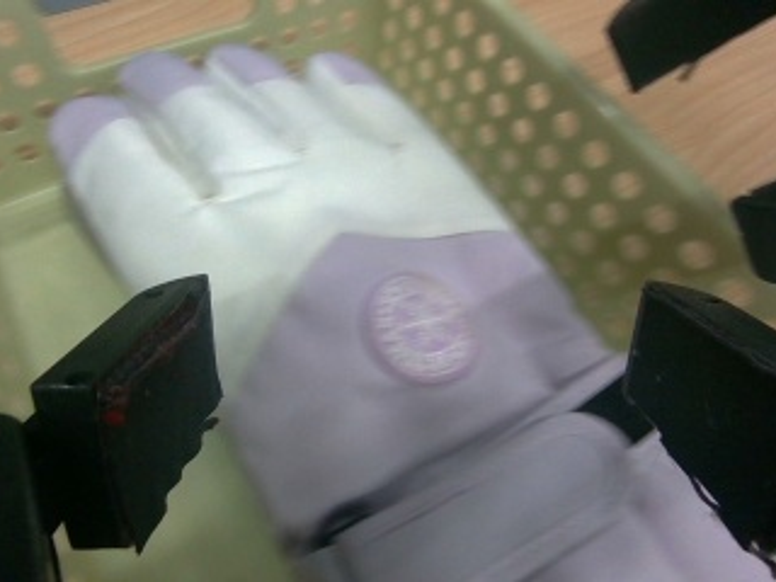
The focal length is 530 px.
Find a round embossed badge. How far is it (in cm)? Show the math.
Location: (418, 321)
Edge pixels: (392, 277), (444, 381)
Apparent span = √((444 − 392)² + (381 − 277)²) = 116 px
Physical span ≈ 2.9 cm
Distance from the camera = focal length × physical span ÷ apparent span = 530 × 2.9 ÷ 116 = 13.2 cm
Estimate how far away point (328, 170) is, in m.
0.151
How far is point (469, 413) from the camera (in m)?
0.129
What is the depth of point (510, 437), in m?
0.127
